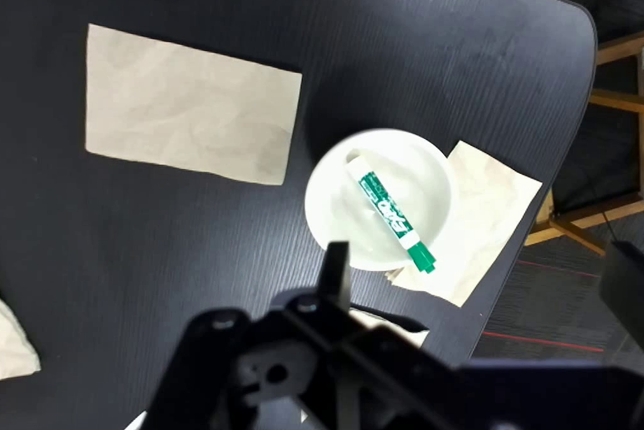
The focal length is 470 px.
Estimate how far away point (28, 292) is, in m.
0.448
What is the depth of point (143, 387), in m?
0.517
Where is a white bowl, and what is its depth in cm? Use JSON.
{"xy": [406, 162], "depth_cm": 42.7}
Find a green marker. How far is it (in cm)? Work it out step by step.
Location: (359, 168)
Endpoints: (352, 159), (432, 271)
Apparent span = sqrt((432 - 352)^2 + (271 - 159)^2) = 138 px
Actual span ≈ 12.4 cm
Depth = focal length * actual span / apparent span = 470 * 12.4 / 138 = 42.2 cm
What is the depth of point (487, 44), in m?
0.404
